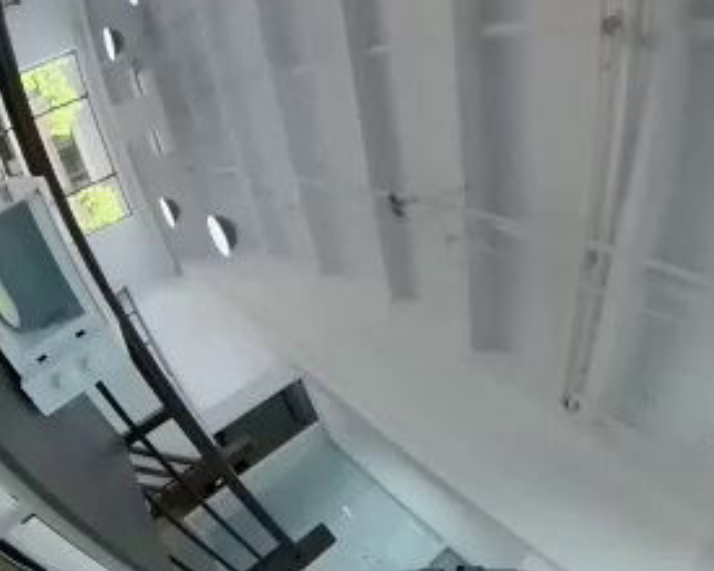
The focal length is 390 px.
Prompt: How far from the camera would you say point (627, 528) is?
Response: I'd say 203.3cm.

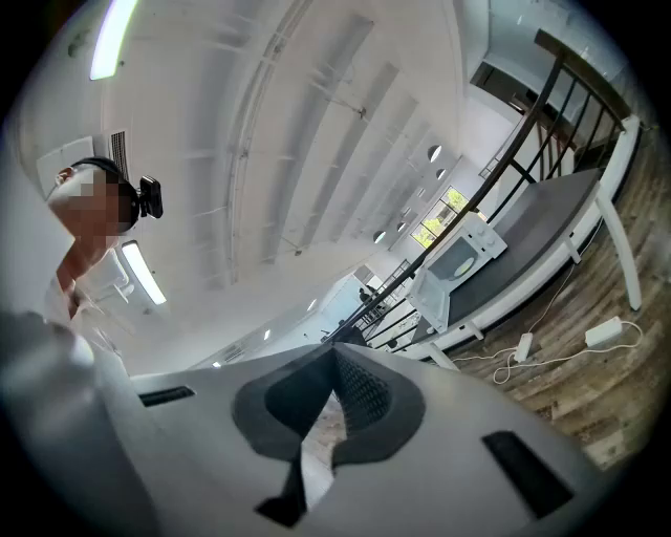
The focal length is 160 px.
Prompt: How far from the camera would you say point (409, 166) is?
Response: I'd say 538.4cm.

